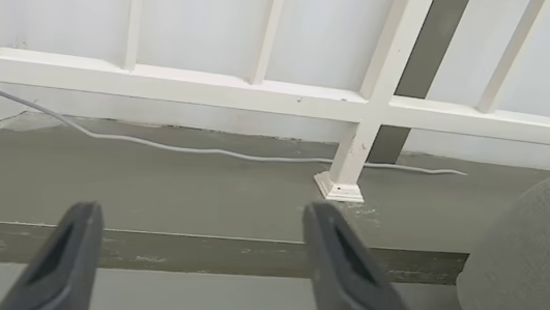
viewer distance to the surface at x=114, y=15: 87 centimeters.
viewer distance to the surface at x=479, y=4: 101 centimeters.
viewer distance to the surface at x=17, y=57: 65 centimeters.
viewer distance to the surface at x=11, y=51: 67 centimeters.
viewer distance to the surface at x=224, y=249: 73 centimeters.
